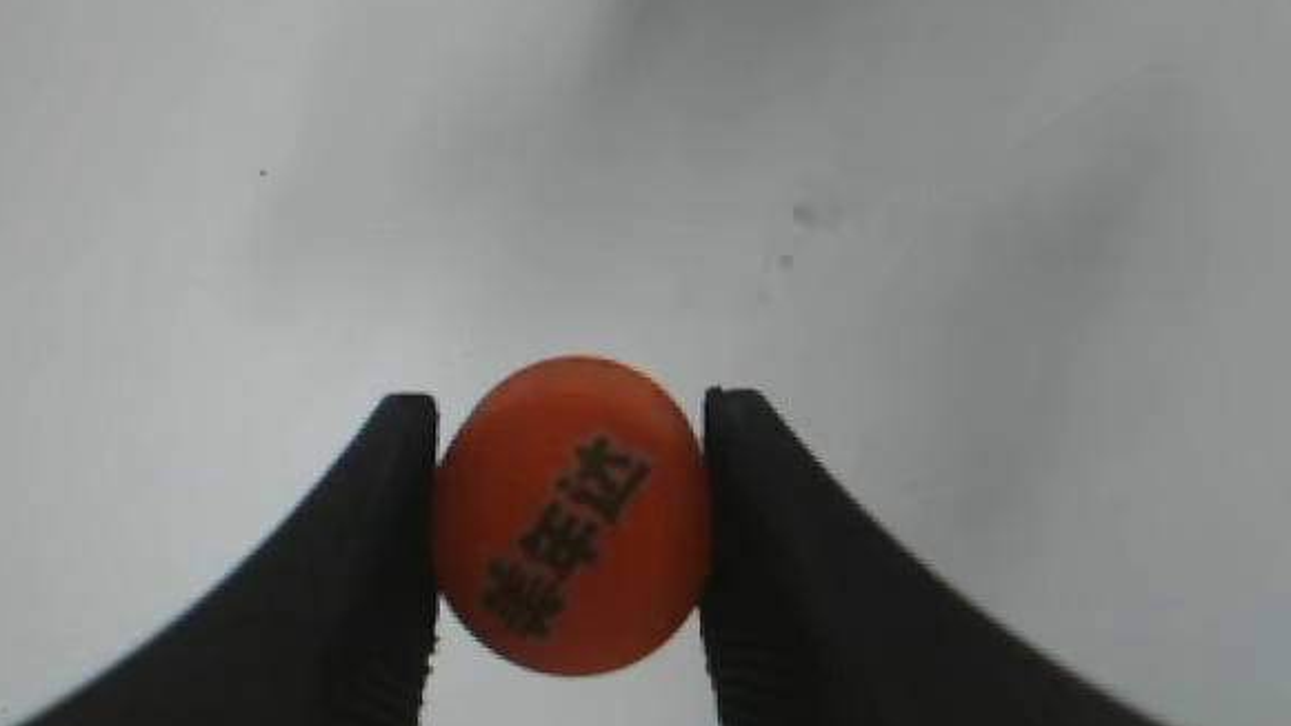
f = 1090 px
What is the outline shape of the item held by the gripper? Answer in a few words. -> Round, slightly oval
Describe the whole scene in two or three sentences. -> Two black gripper fingers reach in from the bottom of the view and hold a round orange-red object with dark Chinese characters on it. Behind it is a plain pale grey surface with soft shadows and a few small dark specks.
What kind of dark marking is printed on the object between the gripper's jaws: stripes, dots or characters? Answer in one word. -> Characters
